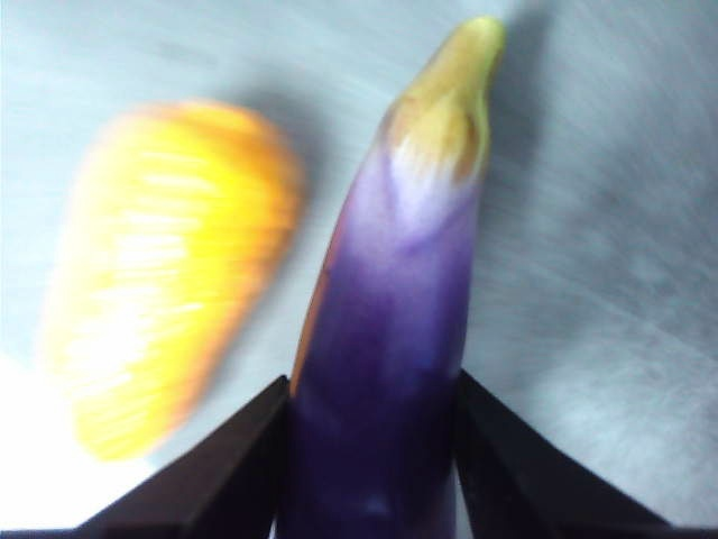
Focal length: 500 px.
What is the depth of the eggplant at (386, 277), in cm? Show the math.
Physical span: about 2.9 cm
Edge pixels: (321, 271), (469, 286)
Span in the image = sqrt((469 - 321)^2 + (286 - 271)^2) = 149 px
Depth = focal length * physical span / span in the image = 500 * 2.9 / 149 = 9.7 cm
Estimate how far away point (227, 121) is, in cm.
13.5
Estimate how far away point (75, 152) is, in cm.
17.9
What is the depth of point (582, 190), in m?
0.131
